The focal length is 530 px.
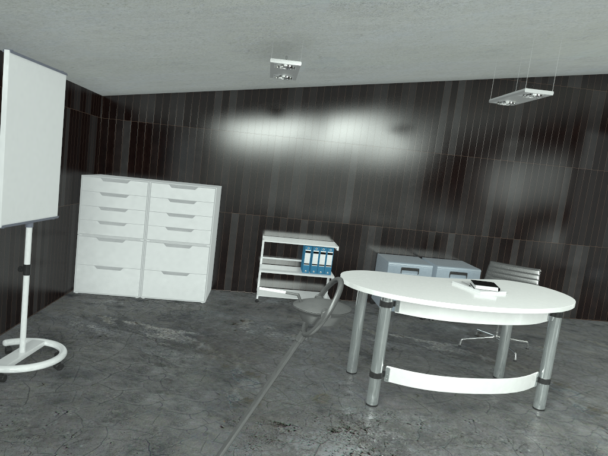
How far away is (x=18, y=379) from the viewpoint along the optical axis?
3183mm

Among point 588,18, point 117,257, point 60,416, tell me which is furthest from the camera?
point 117,257

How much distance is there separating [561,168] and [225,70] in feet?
12.9

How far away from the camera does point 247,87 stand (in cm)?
552

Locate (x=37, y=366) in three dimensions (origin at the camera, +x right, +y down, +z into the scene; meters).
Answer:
(-1.61, 0.84, 3.18)

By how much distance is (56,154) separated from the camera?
3.45 m

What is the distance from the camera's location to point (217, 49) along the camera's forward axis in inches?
148

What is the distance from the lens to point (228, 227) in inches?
228

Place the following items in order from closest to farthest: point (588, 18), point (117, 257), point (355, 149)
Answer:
point (588, 18), point (117, 257), point (355, 149)

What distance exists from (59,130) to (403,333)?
336 cm

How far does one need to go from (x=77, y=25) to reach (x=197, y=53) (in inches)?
39.4

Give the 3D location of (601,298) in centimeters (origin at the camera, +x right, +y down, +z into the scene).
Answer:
(352, 84, 623)

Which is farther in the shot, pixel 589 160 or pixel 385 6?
pixel 589 160

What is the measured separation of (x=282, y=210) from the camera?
582cm

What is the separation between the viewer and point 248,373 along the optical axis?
11.9 feet

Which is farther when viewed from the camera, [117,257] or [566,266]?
[566,266]

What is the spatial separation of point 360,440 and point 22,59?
2.82 metres

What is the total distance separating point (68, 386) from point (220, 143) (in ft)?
10.4

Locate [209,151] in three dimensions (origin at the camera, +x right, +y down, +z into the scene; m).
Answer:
(-1.02, -0.83, 5.69)

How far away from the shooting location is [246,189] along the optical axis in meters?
5.76

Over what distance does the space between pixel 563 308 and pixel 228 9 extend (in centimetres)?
264

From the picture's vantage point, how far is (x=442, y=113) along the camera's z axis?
229 inches

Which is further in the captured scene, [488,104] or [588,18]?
[488,104]
